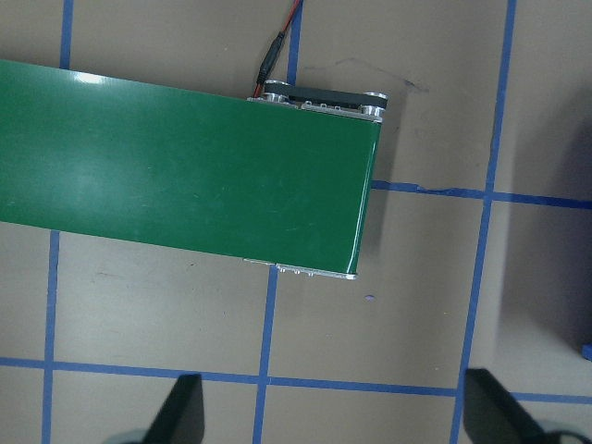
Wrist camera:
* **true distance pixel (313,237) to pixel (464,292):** 21.4 centimeters
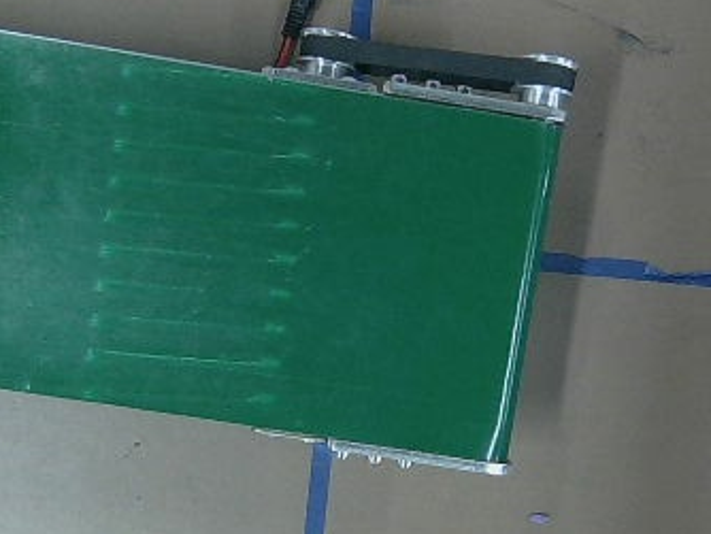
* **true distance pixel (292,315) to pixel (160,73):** 11.6 centimeters
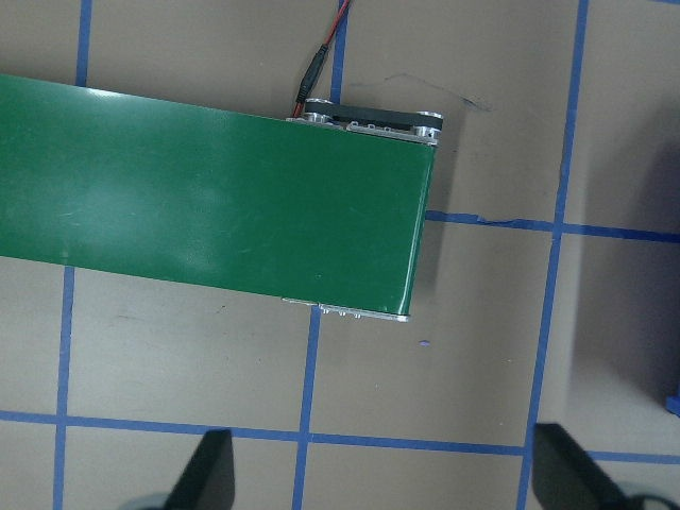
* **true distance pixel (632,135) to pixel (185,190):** 44.2 centimeters
